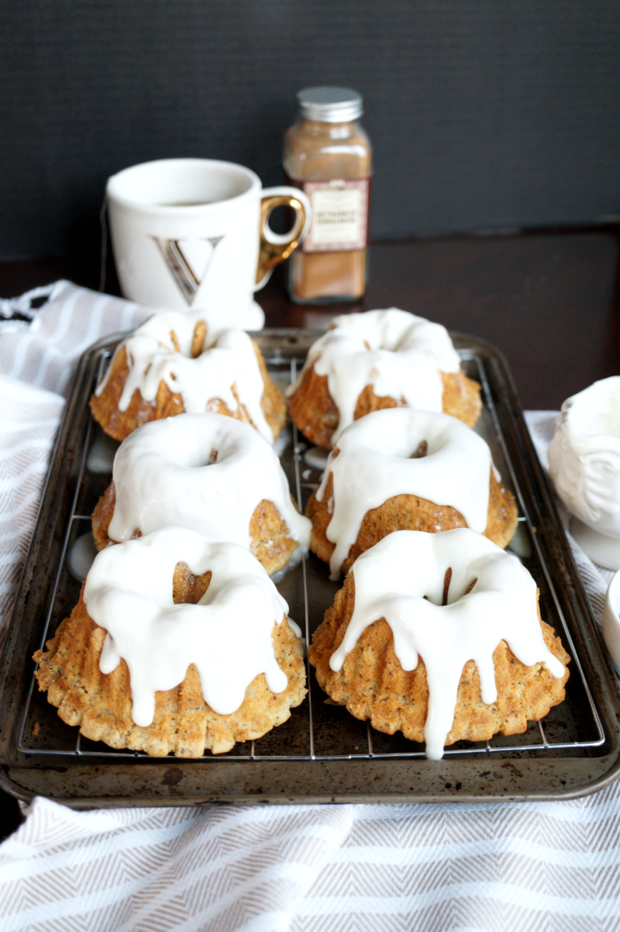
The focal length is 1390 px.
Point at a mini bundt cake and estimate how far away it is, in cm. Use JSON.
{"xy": [174, 649], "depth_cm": 53.7}
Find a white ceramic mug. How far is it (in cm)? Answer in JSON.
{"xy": [198, 233], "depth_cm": 73.9}
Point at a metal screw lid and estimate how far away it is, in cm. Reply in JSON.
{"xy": [329, 105], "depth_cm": 74.6}
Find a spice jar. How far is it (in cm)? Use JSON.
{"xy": [329, 196], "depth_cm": 78.0}
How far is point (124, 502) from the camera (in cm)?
62.3
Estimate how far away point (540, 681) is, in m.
0.562
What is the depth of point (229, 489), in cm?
61.7
